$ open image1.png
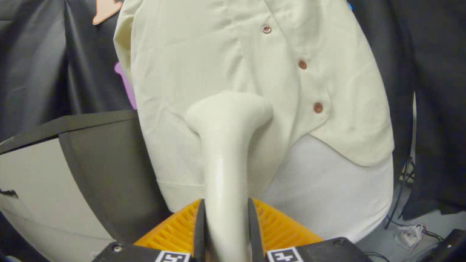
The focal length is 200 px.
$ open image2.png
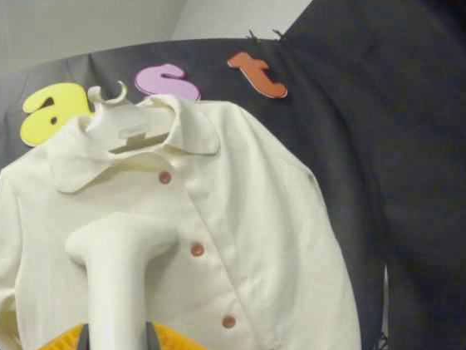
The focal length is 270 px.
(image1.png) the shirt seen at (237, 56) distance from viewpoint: 27.4 cm.
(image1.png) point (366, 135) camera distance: 26.5 cm.
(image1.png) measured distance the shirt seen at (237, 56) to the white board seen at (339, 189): 28.9 cm.
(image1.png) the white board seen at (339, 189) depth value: 27.4 cm.
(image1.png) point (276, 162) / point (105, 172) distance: 22.9 cm.
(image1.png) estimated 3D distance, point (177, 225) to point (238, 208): 4.3 cm.
